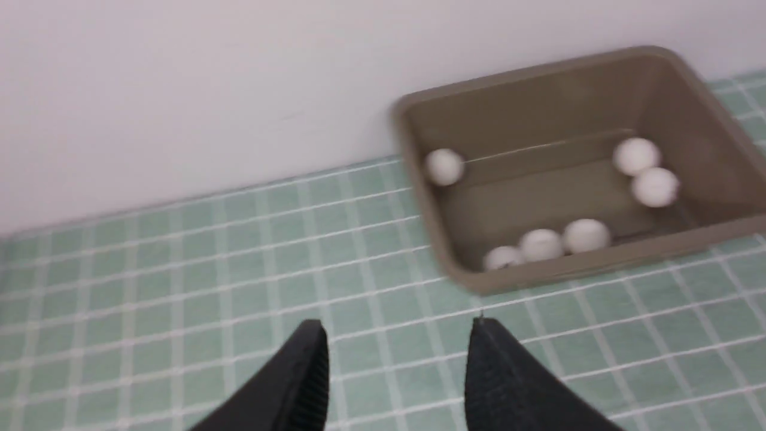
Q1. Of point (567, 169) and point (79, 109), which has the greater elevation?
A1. Point (79, 109).

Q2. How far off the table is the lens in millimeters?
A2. Roughly 469mm.

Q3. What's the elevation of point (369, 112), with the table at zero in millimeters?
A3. Roughly 61mm.

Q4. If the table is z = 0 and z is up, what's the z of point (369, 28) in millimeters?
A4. Roughly 159mm.

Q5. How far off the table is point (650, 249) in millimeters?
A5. Roughly 86mm.

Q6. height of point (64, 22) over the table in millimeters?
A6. Roughly 234mm.

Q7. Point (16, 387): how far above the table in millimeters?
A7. Roughly 0mm.

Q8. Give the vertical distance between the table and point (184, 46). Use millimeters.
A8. Roughly 188mm.

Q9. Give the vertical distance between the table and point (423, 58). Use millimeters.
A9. Roughly 109mm.

